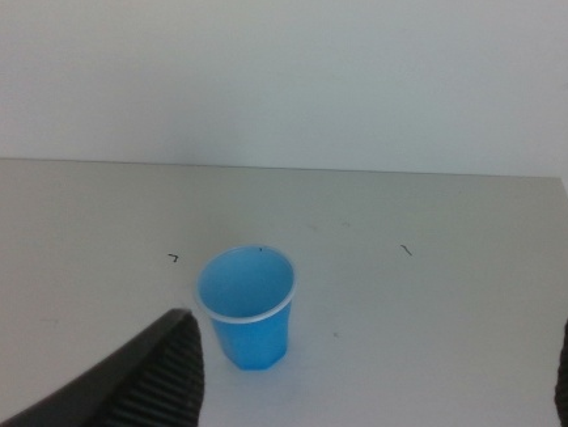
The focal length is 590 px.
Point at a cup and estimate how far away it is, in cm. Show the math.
Location: (246, 278)
Edges: (246, 246), (246, 368)
Size in pixels = 368 - 246 = 122 px
Physical size: about 9.1 cm
Depth = focal length * physical size / size in pixels = 590 * 9.1 / 122 = 44.0 cm
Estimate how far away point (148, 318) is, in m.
0.49
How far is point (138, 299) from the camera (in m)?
0.51
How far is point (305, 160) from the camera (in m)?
0.64
